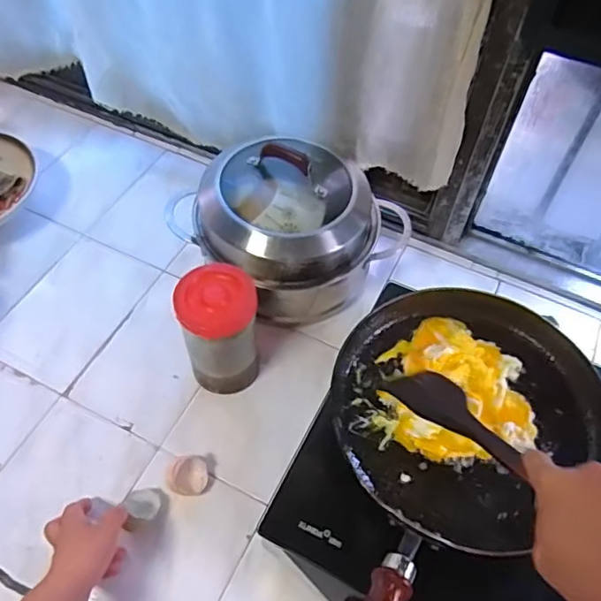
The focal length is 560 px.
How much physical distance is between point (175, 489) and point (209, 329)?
0.602ft

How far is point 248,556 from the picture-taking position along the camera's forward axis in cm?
60.5

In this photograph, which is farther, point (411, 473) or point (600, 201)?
point (600, 201)

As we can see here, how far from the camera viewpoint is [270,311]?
2.492 ft

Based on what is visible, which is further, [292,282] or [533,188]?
[533,188]

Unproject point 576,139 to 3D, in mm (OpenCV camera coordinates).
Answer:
(362, -211, 737)

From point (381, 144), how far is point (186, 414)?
1.433ft

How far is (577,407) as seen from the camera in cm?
58.7

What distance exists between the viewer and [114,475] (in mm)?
647

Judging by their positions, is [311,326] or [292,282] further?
[311,326]

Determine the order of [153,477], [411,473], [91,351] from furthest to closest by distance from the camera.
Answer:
[91,351] > [153,477] > [411,473]

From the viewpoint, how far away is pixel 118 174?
3.004 ft

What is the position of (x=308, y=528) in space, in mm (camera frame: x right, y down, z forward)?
(7, 227, 558)

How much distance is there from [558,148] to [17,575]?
82.8cm

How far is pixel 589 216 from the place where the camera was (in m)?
0.80

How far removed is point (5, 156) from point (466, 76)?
68.7cm

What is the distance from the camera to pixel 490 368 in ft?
2.01

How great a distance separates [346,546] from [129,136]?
0.75 m

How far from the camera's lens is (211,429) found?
687 millimetres

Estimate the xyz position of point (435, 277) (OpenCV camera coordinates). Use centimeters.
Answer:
(19.9, -3.5, 82.9)

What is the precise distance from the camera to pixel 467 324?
0.65m

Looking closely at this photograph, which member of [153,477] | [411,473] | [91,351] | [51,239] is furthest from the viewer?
[51,239]

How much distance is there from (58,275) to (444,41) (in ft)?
1.93
